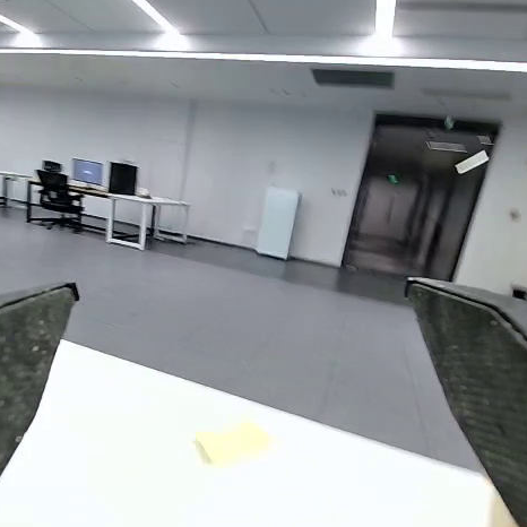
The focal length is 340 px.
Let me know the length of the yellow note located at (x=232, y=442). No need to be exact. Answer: The estimated length of the yellow note located at (x=232, y=442) is 0.09 m.
